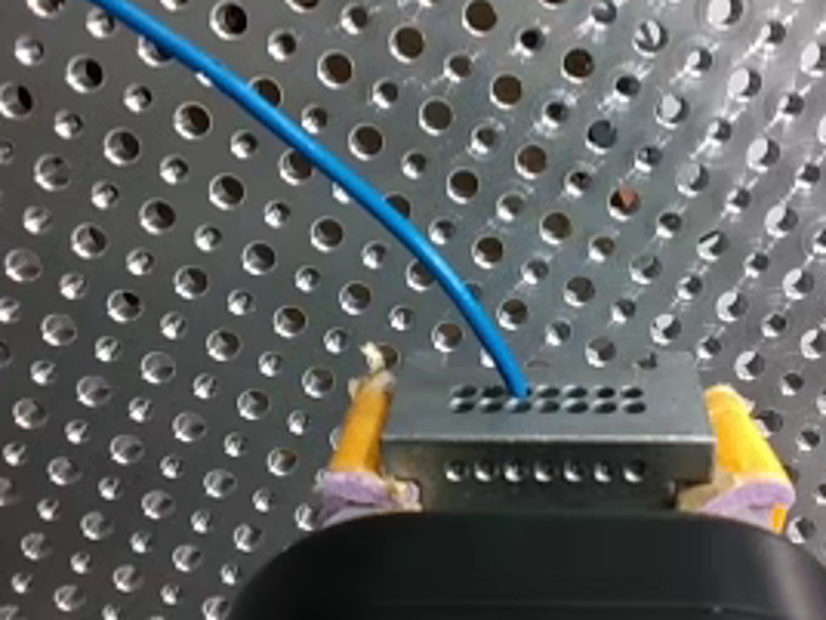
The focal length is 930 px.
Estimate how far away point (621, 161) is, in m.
0.253
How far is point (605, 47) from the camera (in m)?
0.243
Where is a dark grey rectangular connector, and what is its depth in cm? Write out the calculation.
Position in the image: (602, 442)
Endpoints: (383, 447), (709, 428)
Span in pixels = sqrt((709 - 383)**2 + (447 - 428)**2) = 327 px
True span ~ 4.2 cm
Distance = focal length * true span / span in pixels = 930 * 4.2 / 327 = 11.9 cm
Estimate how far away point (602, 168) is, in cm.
25.4
